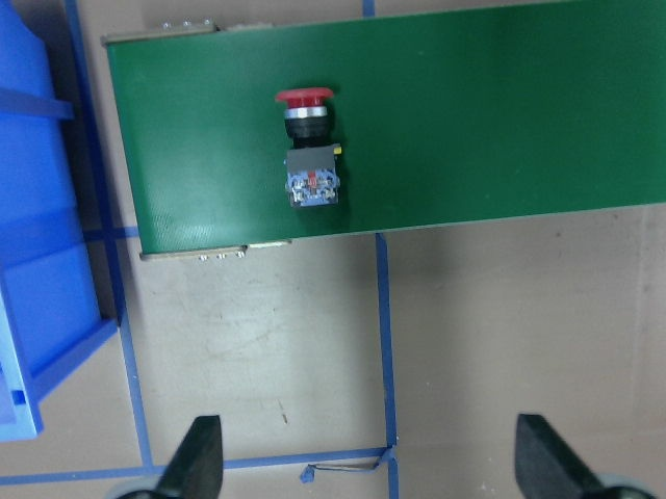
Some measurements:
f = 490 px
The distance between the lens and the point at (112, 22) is 15 inches.
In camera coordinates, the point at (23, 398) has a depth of 12 inches.
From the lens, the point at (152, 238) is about 14 inches away.
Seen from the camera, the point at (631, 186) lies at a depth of 15 inches.
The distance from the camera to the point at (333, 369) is 18 inches.
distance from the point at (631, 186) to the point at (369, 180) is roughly 8 inches
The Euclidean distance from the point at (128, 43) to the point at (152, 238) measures 5 inches.
